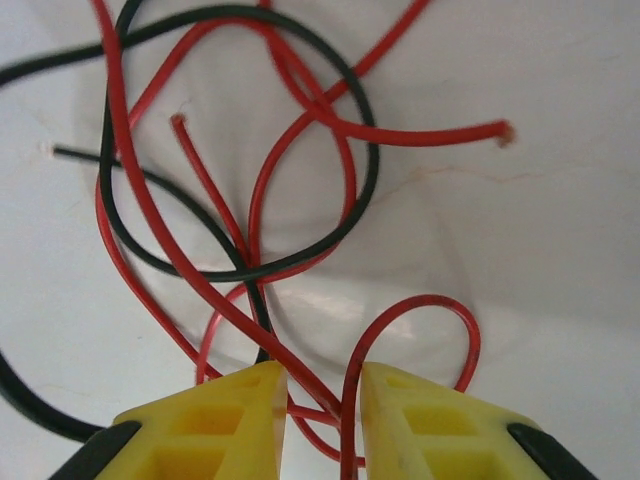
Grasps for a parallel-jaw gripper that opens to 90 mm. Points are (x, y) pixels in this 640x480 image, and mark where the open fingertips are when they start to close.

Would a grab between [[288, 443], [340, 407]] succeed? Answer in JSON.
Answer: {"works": true}

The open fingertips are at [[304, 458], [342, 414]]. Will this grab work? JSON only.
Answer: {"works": true}

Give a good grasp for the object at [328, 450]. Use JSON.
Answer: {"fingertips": [[295, 451], [352, 417]]}

